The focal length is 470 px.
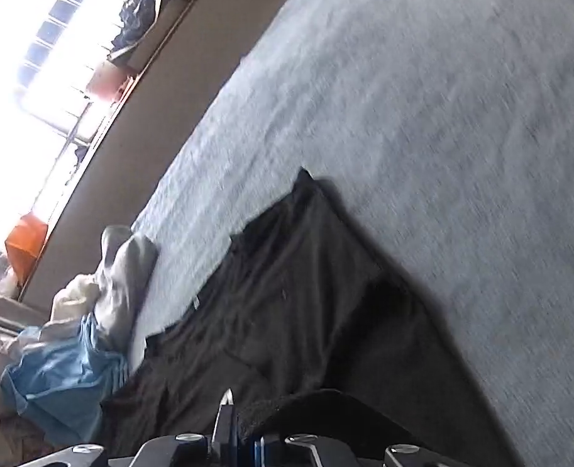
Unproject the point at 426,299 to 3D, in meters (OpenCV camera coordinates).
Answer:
(0.087, 0.039, 0.282)

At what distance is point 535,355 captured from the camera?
20.5 cm

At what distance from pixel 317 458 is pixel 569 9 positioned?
352 millimetres

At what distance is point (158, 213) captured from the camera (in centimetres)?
88.7

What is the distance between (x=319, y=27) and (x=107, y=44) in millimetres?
1597

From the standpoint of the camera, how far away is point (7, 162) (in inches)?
84.18

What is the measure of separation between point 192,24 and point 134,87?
291 mm

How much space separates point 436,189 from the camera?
1.041 feet

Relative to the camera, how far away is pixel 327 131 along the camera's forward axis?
0.48 metres

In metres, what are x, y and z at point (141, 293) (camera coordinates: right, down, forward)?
(-0.238, 0.095, 0.741)

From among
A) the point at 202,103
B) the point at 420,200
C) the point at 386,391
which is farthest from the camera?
the point at 202,103

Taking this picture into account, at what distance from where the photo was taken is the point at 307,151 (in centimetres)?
50.0

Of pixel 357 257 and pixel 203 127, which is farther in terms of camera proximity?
pixel 203 127

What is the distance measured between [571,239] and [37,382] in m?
0.74

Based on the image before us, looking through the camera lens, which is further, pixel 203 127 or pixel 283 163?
pixel 203 127

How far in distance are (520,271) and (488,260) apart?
24mm

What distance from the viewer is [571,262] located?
0.688ft

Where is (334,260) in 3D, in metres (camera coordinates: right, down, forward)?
(0.035, 0.020, 0.354)

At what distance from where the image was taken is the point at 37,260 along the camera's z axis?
1705mm

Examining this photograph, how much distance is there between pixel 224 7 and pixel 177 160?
76.3cm

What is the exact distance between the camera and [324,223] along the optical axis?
0.39 meters

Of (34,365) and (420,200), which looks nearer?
(420,200)

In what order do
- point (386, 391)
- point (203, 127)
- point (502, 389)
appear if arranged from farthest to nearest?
point (203, 127)
point (386, 391)
point (502, 389)
